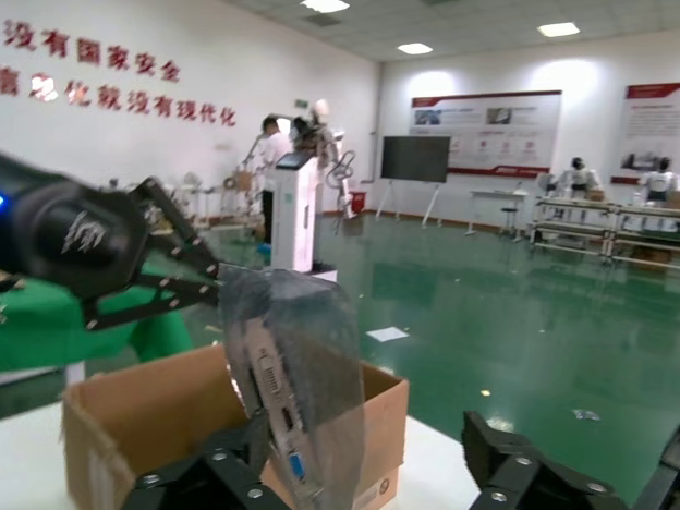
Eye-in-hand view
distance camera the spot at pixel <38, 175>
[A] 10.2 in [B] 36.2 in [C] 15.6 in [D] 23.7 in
A
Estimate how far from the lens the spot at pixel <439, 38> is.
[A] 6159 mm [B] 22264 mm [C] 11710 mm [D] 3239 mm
A
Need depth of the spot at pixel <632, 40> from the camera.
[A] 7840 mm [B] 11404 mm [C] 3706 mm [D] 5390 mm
D
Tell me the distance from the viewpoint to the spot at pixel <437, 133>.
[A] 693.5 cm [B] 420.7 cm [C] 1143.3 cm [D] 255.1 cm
A
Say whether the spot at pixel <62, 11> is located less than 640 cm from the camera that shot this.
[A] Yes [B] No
A
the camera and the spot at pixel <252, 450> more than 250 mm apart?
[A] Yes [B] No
B
